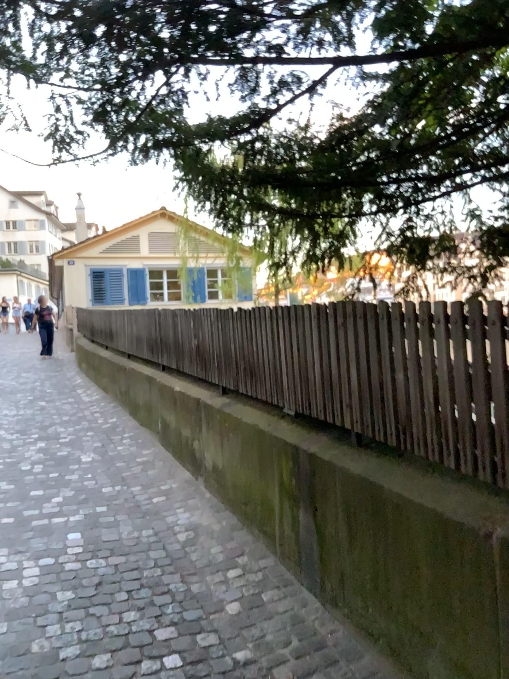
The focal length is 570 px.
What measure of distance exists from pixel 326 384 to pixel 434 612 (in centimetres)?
112

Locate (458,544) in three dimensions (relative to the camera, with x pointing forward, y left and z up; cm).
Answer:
(175, -63, -65)

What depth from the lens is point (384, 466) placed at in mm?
2240

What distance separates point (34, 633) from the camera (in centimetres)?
247

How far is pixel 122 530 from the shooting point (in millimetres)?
3607

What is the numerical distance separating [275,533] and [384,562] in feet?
3.55

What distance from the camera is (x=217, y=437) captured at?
4.00 meters

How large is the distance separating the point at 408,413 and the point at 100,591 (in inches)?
71.2

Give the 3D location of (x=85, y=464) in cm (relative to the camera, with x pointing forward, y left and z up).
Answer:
(499, 148, -116)

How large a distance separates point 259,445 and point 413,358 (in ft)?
4.71

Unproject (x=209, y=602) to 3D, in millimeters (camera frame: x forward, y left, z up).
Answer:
(2742, 212, -1303)

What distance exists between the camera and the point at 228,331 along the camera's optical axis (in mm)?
3934

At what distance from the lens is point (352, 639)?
2348 millimetres

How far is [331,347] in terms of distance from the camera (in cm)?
266

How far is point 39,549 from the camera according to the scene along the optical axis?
332cm

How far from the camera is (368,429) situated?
2414 mm

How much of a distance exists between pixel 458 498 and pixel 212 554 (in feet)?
5.92

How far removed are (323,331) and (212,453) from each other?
176 cm
